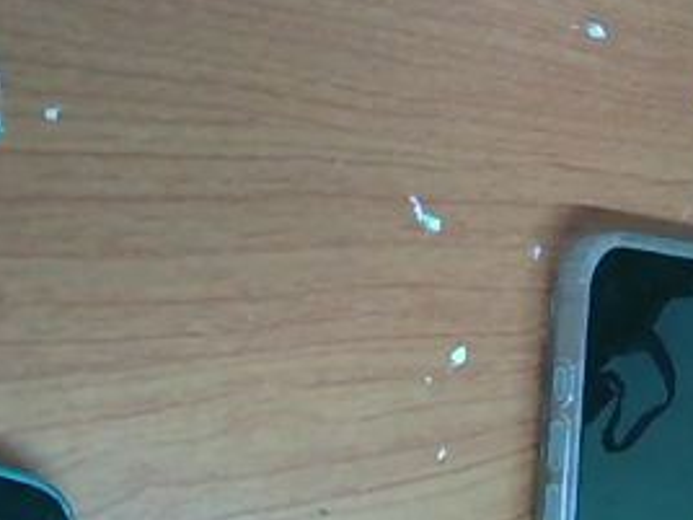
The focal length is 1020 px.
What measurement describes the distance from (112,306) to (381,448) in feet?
0.210

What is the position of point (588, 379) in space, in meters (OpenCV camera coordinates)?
(0.056, 0.027, 0.230)

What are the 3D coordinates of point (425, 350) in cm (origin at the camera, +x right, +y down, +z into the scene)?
(1.7, 1.9, 21.7)

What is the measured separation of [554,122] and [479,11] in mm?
33

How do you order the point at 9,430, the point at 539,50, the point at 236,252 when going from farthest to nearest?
the point at 539,50, the point at 236,252, the point at 9,430

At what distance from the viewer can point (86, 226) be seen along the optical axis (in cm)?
17.8

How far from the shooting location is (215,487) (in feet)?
0.626

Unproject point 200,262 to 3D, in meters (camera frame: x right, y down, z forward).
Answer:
(-0.026, 0.000, 0.189)

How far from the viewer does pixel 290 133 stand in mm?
199

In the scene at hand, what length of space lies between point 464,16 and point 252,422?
10.0 cm

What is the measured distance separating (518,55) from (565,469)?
0.096 metres

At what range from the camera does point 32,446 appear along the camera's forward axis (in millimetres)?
173

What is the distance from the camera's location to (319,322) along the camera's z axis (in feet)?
0.665

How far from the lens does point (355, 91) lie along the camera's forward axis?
0.208 meters

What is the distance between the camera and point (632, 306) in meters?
0.237

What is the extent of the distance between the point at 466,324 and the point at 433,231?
0.022 meters

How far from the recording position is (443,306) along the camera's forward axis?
0.220m

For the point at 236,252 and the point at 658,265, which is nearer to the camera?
the point at 236,252

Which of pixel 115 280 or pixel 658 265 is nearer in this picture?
pixel 115 280

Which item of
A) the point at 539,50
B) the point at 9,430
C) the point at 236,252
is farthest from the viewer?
the point at 539,50

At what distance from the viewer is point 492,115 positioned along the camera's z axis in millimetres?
228
